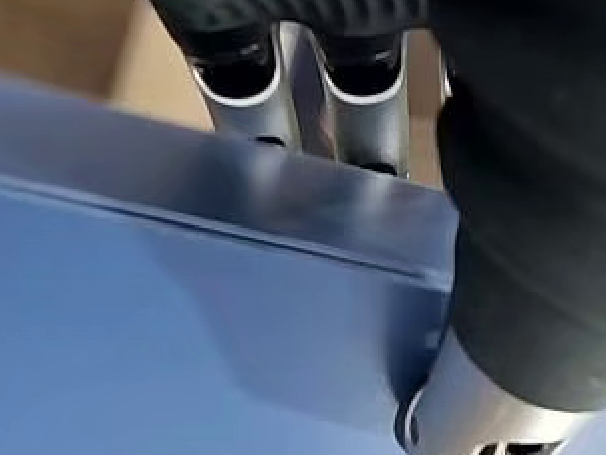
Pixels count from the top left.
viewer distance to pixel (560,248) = 6.0 cm
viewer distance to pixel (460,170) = 6.7 cm
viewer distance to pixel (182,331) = 10.3 cm
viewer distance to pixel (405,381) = 10.5 cm
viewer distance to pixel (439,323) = 10.0 cm
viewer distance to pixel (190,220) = 9.7 cm
